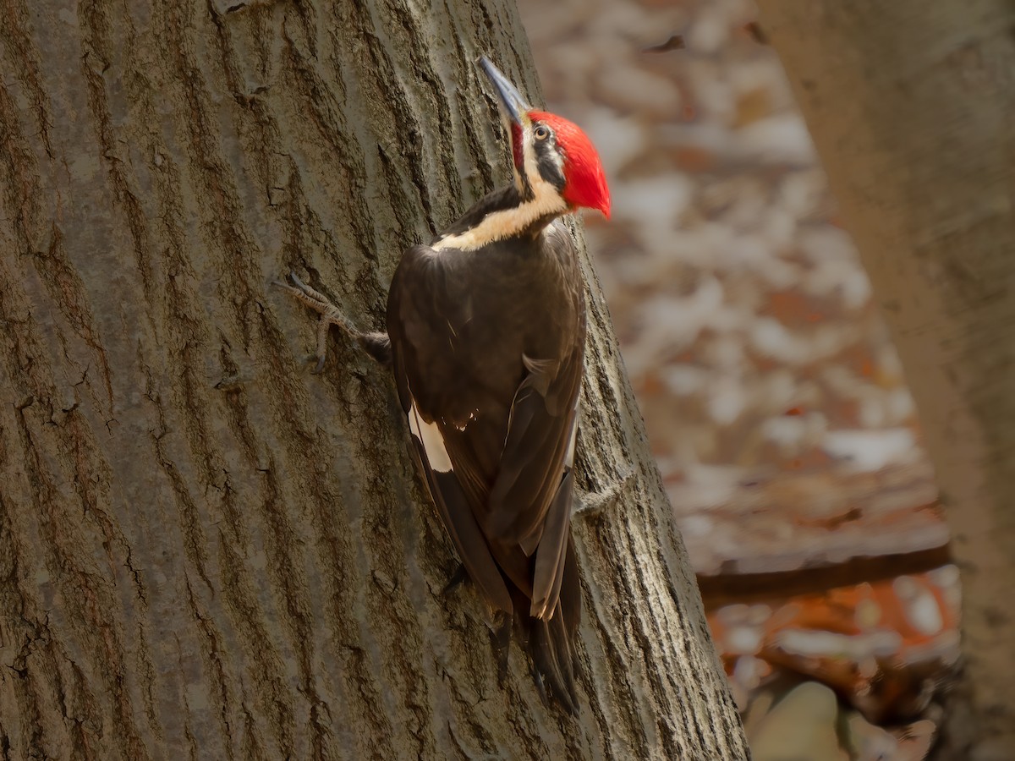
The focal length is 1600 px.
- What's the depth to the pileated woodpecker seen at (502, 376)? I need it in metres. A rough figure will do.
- 1.07 metres
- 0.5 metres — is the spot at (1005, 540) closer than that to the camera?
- No
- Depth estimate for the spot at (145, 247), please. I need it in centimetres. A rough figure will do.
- 99 centimetres
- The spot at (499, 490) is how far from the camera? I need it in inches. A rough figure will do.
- 41 inches
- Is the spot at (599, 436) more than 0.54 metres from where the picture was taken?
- Yes
